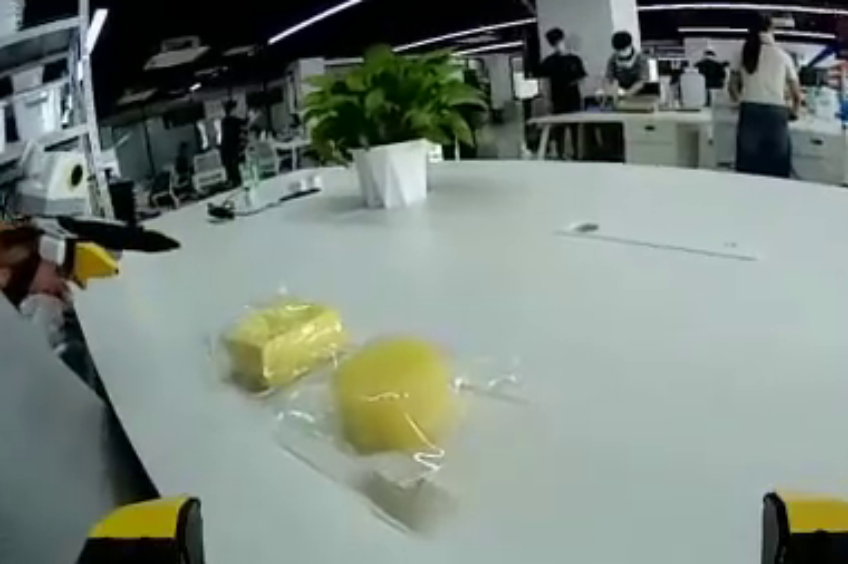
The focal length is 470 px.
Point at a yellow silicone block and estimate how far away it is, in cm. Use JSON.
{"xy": [398, 404], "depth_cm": 26.5}
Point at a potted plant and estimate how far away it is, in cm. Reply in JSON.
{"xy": [373, 117], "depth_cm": 80.5}
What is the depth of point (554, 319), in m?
0.42
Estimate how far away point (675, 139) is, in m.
2.86
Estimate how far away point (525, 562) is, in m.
0.19
